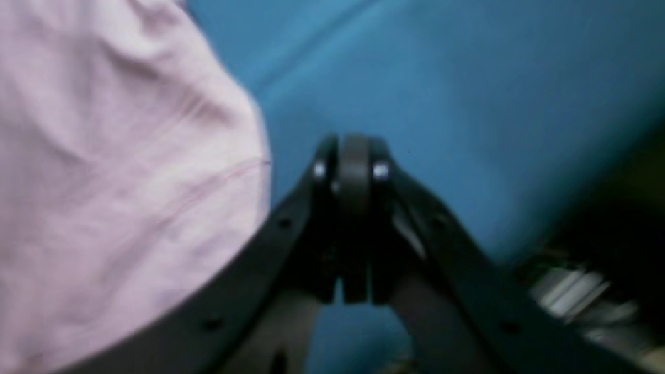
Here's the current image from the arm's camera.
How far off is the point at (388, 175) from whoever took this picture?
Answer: 94 millimeters
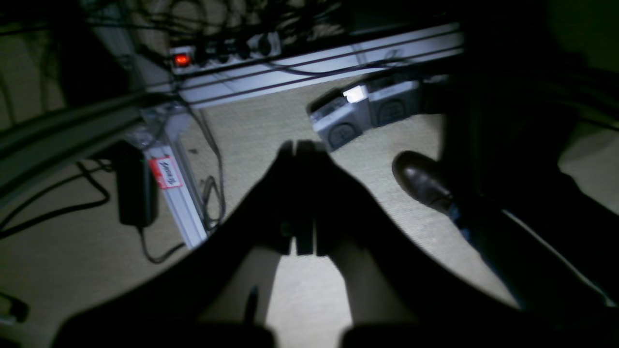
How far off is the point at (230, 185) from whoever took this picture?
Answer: 744 millimeters
